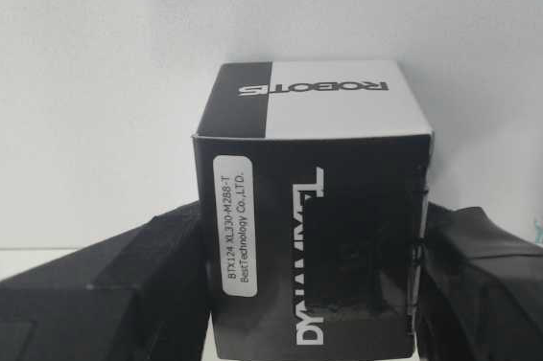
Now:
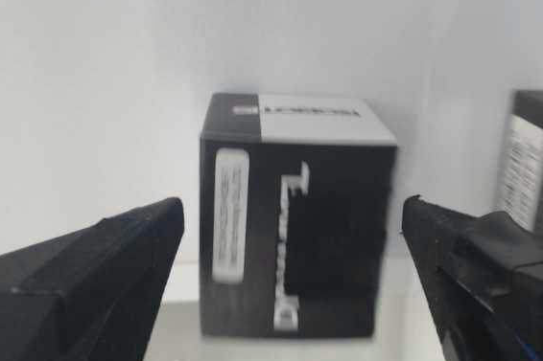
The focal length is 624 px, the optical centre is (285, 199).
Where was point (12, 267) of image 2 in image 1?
on the gripper
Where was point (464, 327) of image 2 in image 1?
on the gripper
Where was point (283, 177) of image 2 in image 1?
[295, 186]
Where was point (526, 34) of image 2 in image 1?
out of view
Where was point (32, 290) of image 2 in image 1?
on the gripper
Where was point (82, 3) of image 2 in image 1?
out of view
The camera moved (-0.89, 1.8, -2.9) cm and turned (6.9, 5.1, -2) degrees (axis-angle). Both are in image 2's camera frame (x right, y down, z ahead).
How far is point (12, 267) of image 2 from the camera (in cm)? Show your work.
Same point in image 1: it moves with the camera, so can't triangulate
Depth ≈ 9.4 cm
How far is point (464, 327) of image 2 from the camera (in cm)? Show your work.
Same point in image 1: it moves with the camera, so can't triangulate
Depth ≈ 12.8 cm
